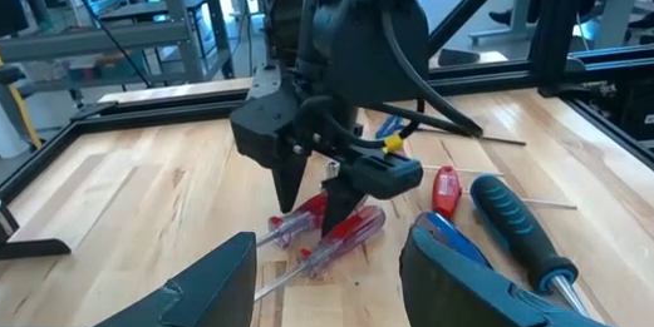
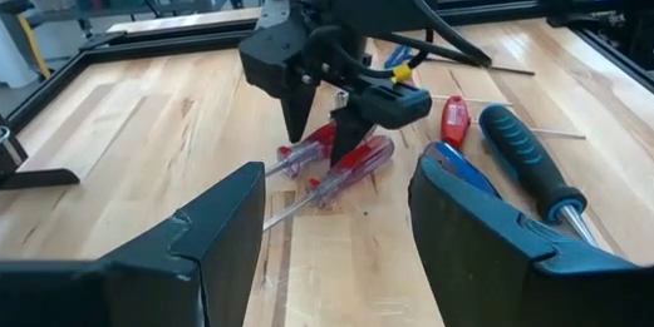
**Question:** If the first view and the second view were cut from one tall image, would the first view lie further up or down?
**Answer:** up

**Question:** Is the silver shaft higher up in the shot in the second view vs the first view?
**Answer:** yes

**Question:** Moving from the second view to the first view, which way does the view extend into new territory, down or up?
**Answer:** up

